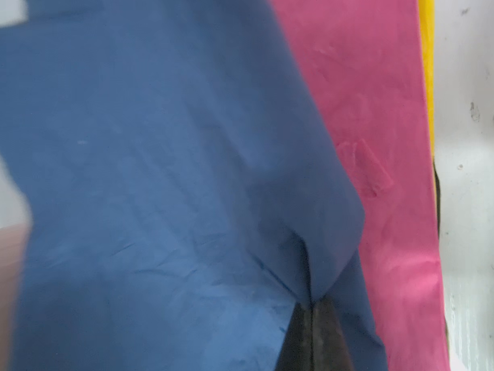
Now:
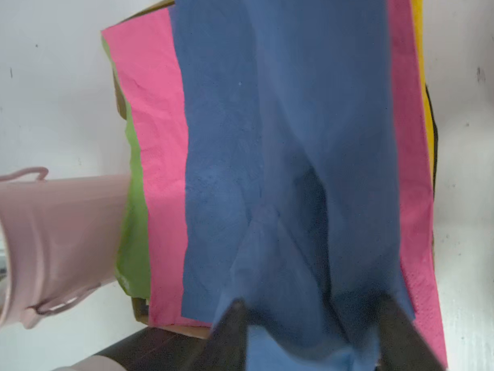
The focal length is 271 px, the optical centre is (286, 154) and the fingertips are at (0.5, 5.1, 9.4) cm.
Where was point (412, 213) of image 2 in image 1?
[418, 288]
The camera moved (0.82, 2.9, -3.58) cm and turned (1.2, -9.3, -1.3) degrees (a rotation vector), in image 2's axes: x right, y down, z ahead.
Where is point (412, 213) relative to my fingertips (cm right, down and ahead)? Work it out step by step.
In image 1: (418, 288)
Lens distortion: small
Corrected for the turn = (418, 288) rotated by (-1.2, 9.3, 1.3) degrees = (476, 313)
Disparity in y = 313 - 213 = 100 px
Pixels from centre = 313 - 154 = 159 px
Depth = (focal length × move down - pixels from centre × move ahead) / disparity = (271 × 2.9 - 159 × (-3.58)) / 100 = (785.9 - (-569.22)) / 100 = 1355.12 / 100 = 13.6 cm
Right of the camera ≈ 6.3 cm
Down from the camera ≈ 2.7 cm
Offset = (right, down, depth) - fingertips = (6.3, 2.7, 13.6) - (0.5, 5.1, 9.4) = (5.8, -2.4, 4.2) cm
If I closed now, would that point be between the fingertips? no
